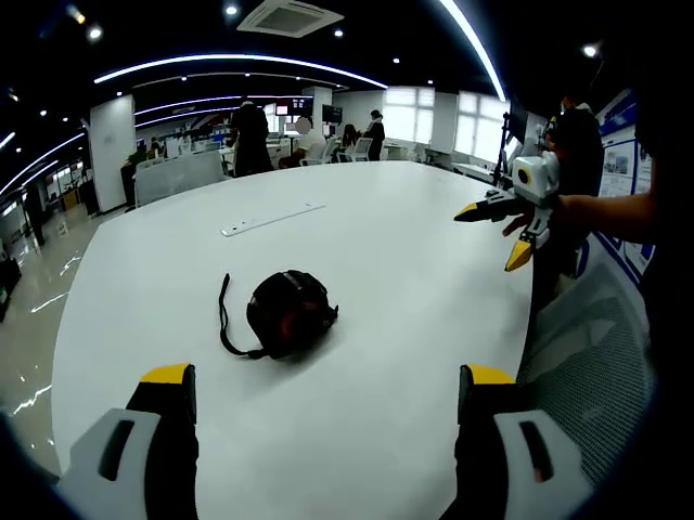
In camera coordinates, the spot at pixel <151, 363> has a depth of 197 mm.
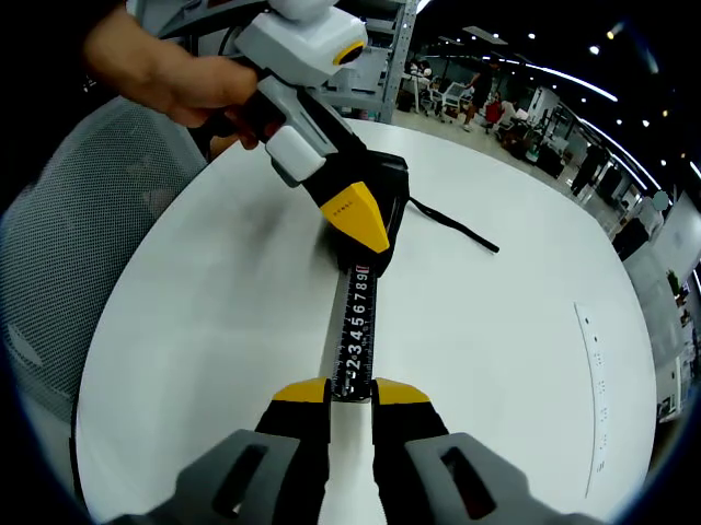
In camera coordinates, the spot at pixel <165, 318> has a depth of 144 mm.
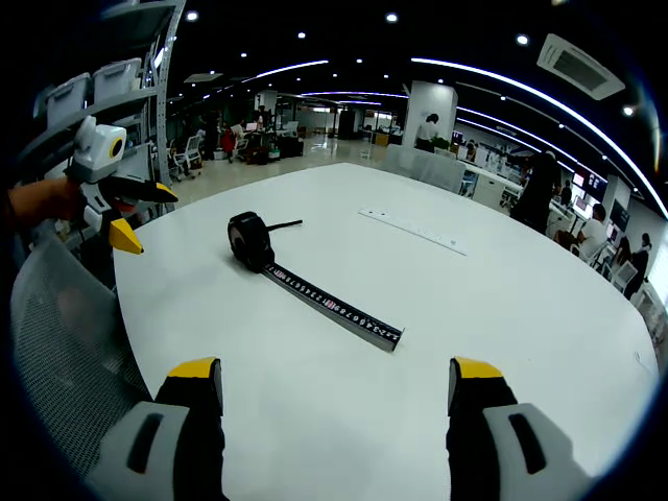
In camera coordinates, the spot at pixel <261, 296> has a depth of 303 mm.
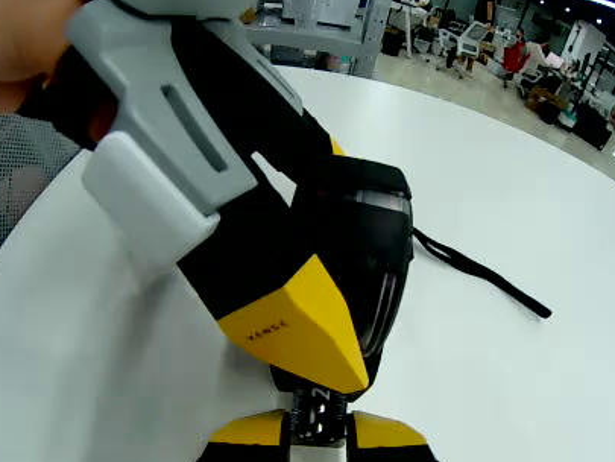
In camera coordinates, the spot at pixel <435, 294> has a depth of 187 mm.
